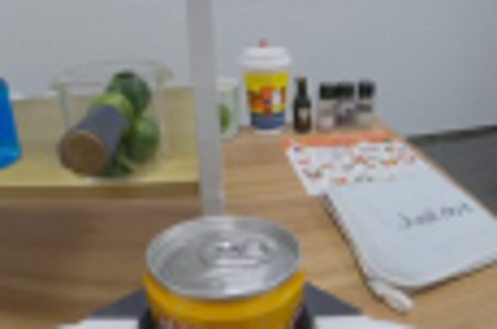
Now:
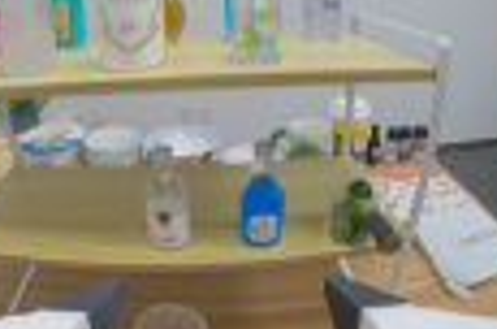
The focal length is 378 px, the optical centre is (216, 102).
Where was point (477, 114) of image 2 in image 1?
[464, 101]
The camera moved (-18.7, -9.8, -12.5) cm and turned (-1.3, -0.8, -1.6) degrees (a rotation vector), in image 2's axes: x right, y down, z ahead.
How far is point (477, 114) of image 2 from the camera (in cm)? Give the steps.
Same point in image 1: (464, 101)
Lens distortion: too large to triangulate
Depth by eye ≈ 229.7 cm
